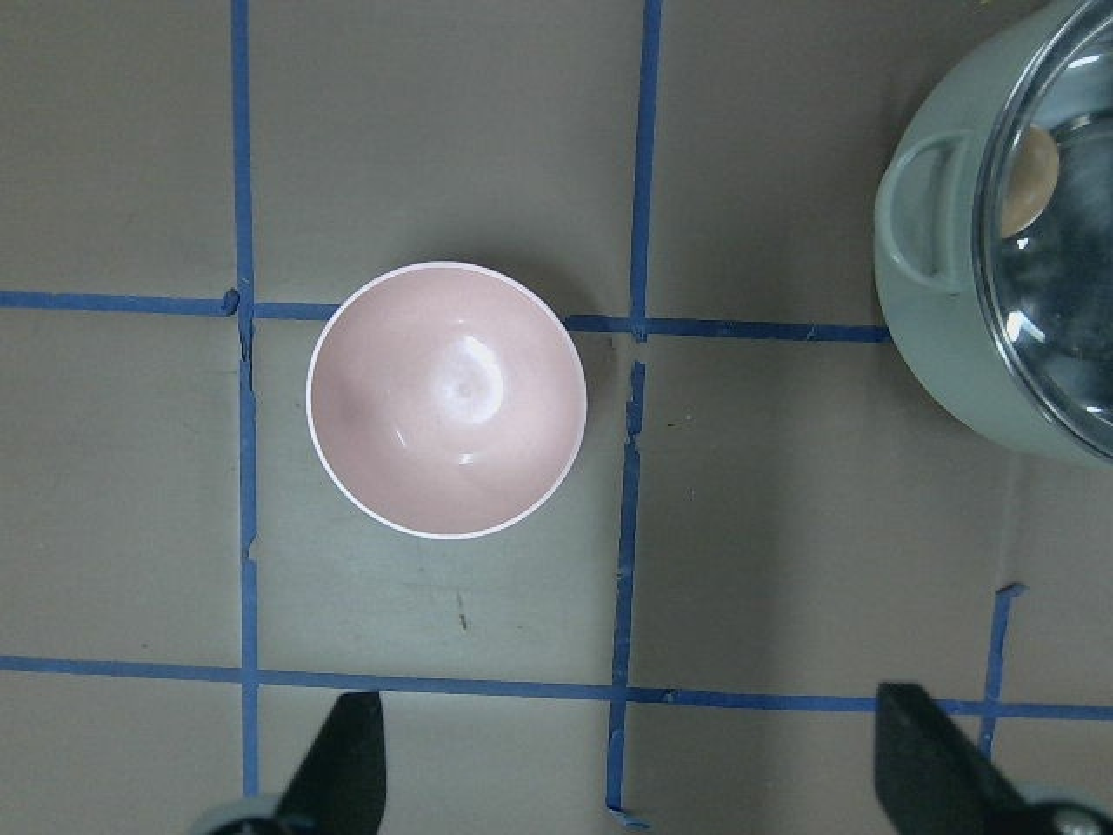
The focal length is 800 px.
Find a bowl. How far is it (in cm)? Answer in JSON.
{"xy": [446, 392], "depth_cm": 49.0}
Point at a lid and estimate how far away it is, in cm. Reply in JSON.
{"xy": [1046, 251], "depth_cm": 44.5}
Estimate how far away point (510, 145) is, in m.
0.47
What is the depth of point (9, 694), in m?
0.53
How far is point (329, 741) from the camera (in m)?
0.13
